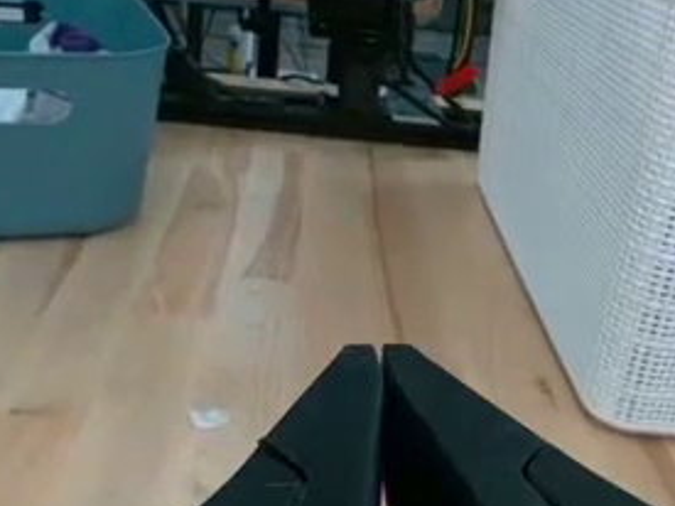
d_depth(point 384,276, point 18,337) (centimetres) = 10.1
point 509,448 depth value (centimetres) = 7.3
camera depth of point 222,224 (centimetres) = 53.1
